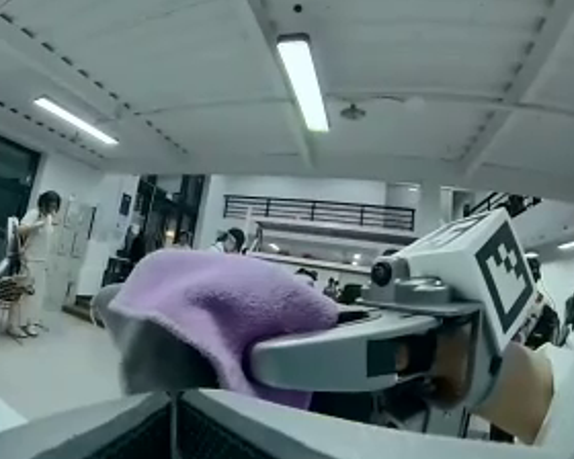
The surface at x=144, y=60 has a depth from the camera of 2.525 m.
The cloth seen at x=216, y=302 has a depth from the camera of 0.162 m.
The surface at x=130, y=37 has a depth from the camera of 2.209 m.
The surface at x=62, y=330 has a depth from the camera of 3.177 m.
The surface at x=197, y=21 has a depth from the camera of 2.110 m.
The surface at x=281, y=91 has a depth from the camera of 2.761 m.
